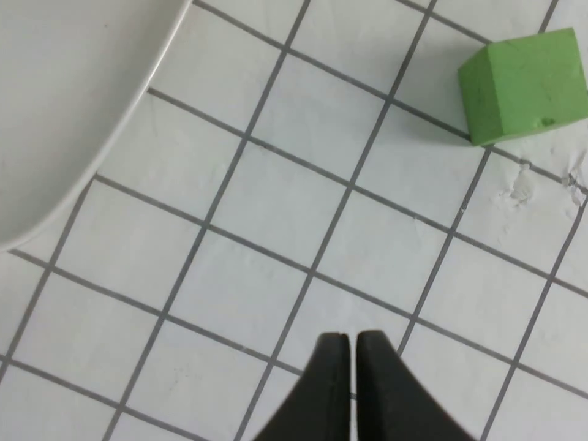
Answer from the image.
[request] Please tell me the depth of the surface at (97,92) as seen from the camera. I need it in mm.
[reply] 229 millimeters
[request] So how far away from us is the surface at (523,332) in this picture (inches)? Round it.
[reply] 9 inches
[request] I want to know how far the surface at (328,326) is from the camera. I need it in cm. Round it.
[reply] 23 centimeters
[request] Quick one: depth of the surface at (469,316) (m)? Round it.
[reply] 0.24 meters
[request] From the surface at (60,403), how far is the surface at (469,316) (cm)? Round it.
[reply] 17 centimeters
